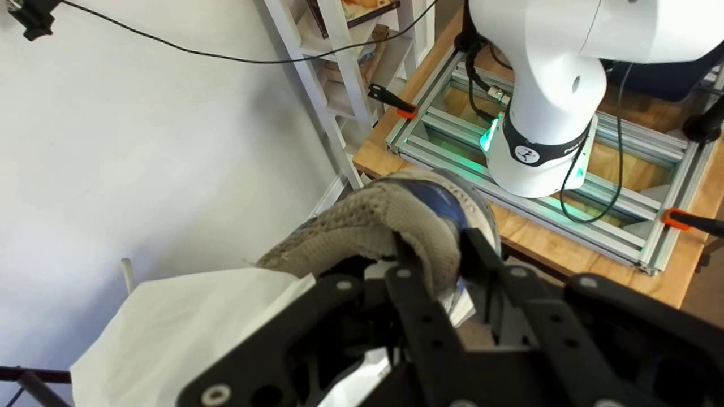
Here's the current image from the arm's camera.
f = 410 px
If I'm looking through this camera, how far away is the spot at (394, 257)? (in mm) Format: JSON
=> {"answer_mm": 149}
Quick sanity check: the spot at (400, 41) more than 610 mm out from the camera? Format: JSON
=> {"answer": true}
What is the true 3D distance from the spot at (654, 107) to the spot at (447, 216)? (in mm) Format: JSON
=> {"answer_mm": 780}
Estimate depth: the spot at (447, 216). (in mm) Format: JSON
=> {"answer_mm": 161}
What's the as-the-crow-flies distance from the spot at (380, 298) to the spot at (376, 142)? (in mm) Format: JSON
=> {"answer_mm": 720}
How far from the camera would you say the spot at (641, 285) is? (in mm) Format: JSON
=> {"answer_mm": 660}
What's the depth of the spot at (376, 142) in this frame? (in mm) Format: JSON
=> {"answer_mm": 826}
